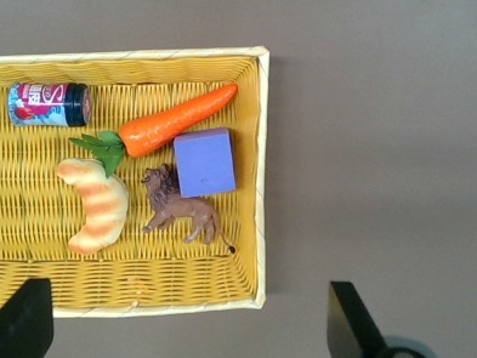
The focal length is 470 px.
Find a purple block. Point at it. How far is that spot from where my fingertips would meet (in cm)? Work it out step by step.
Where the fingertips would meet: pixel (195, 291), depth ≈ 16.4 cm
Purple block: pixel (203, 152), depth ≈ 49.8 cm
Ahead = object depth - fingertip depth = 49.8 - 16.4 = 33.4 cm
Right of the fingertips ≈ -1.4 cm
Down from the fingertips ≈ -2.6 cm
Distance = √(ahead² + right² + down²) = √(33.4² + (-1.4)² + (-2.6)²) = 33.5 cm
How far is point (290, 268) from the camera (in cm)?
58.7
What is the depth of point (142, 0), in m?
0.530
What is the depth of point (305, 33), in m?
0.541
